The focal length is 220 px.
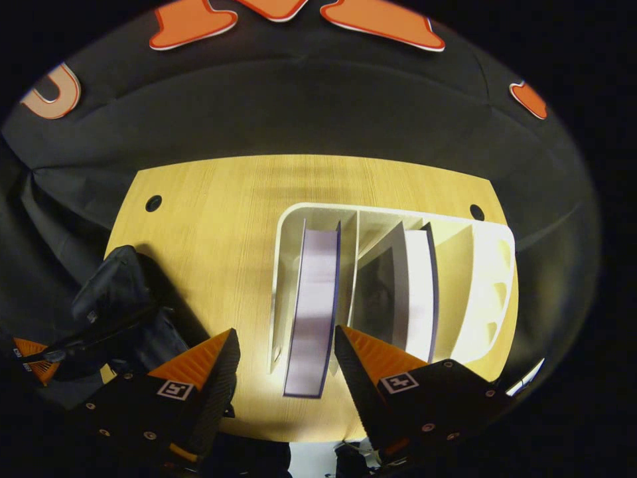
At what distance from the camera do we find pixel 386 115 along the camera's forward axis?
0.994 feet

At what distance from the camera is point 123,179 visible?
0.48m

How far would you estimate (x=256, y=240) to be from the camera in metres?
0.40

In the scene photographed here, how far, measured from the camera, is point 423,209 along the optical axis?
441mm

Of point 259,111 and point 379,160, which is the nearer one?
point 259,111

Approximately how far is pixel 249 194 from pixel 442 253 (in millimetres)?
402

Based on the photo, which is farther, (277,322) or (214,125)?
(214,125)

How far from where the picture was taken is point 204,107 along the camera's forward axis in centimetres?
26.3

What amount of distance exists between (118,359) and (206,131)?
0.60 metres

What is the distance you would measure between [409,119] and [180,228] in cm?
53.6

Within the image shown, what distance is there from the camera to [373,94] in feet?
0.82

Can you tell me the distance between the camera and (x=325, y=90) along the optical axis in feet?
0.82

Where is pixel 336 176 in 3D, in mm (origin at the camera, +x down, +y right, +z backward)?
(-160, 45, -465)

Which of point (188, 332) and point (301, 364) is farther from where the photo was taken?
point (188, 332)

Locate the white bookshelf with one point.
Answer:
(489, 265)

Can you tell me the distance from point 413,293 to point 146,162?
68.2 centimetres

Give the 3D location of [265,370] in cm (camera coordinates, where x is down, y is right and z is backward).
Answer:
(27.1, -8.4, -31.1)

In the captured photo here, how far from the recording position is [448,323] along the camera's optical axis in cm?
24.1
